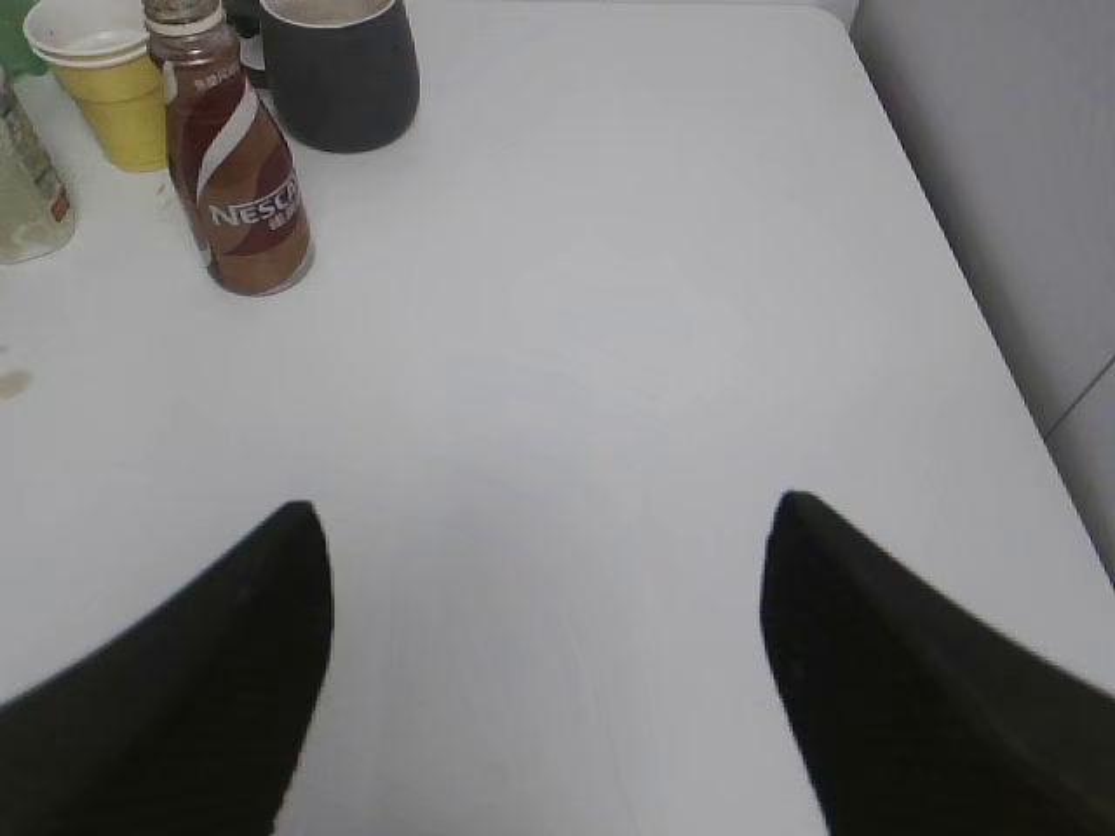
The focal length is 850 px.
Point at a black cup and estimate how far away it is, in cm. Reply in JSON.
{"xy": [342, 65], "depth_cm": 47.7}
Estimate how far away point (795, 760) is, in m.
0.32
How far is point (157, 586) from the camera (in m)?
0.35
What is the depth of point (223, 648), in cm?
8.5
